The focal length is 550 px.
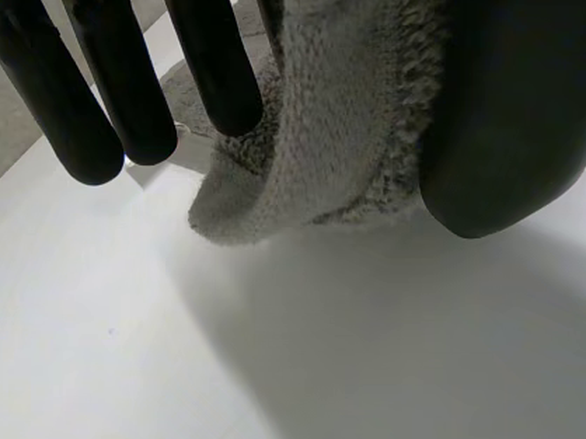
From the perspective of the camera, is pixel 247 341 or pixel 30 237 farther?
pixel 30 237

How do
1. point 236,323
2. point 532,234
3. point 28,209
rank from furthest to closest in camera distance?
point 28,209, point 236,323, point 532,234

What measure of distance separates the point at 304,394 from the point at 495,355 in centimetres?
5.4

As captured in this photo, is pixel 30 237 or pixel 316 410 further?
pixel 30 237

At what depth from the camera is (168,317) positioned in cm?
22.8

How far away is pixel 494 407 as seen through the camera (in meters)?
0.133

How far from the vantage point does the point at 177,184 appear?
30.2 centimetres

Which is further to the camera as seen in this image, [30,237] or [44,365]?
[30,237]

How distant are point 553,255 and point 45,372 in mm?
227

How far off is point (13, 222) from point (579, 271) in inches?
17.41

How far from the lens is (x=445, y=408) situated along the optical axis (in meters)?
0.138

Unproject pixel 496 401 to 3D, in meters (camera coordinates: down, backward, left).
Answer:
(0.042, -0.133, -0.047)

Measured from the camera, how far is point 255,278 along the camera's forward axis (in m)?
0.210

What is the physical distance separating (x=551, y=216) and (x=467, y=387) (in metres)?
0.054

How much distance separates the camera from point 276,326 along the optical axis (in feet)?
0.615

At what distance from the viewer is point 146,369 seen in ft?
0.703

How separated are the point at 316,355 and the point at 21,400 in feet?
0.556

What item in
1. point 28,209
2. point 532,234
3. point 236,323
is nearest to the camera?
point 532,234

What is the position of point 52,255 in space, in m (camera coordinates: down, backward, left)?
(0.024, -0.351, 0.157)

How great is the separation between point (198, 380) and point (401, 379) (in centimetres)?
7.6

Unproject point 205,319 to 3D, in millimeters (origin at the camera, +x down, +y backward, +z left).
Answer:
(38, -212, 34)

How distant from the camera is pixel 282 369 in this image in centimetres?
17.4

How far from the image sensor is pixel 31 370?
27.1cm
